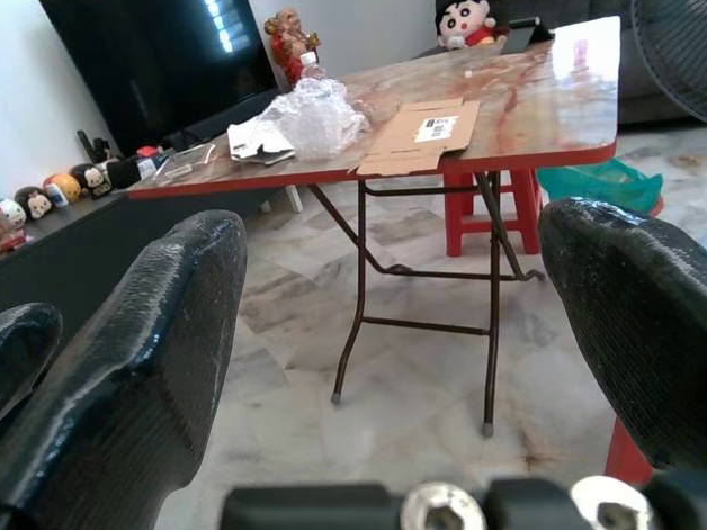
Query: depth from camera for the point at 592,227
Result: 8.0 centimeters
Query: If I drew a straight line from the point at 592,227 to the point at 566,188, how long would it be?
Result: 130.1 centimeters
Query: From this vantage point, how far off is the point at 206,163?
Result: 89.8 centimeters
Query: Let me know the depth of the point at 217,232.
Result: 8.1 centimeters
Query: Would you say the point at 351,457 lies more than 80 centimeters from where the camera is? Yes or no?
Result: yes
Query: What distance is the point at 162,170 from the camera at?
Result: 94.8 centimeters
